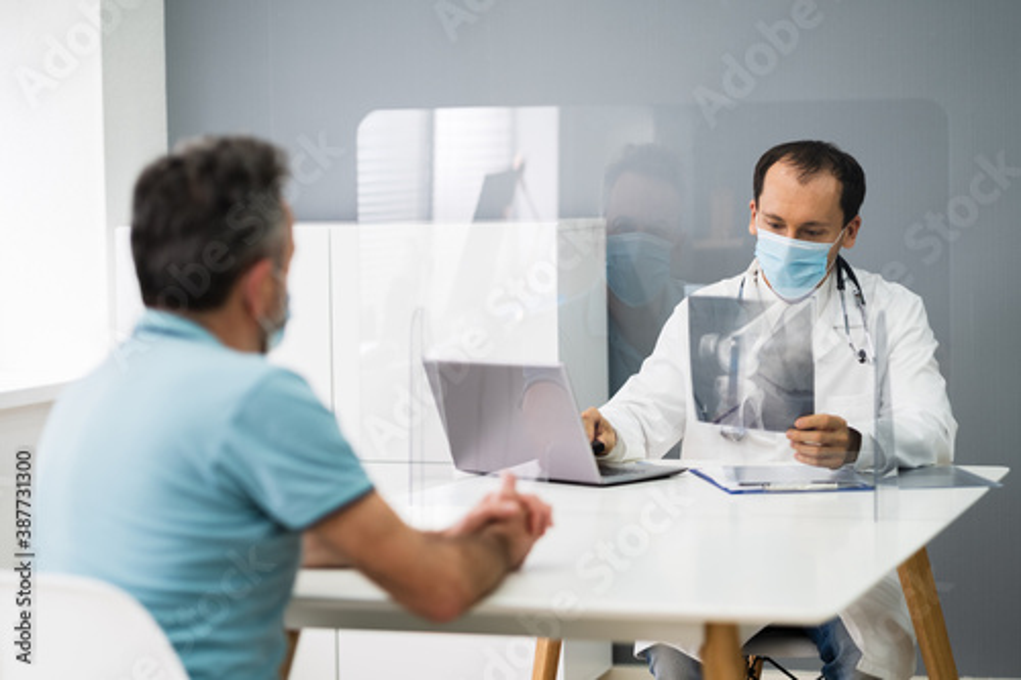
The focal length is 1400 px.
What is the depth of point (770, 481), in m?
2.51
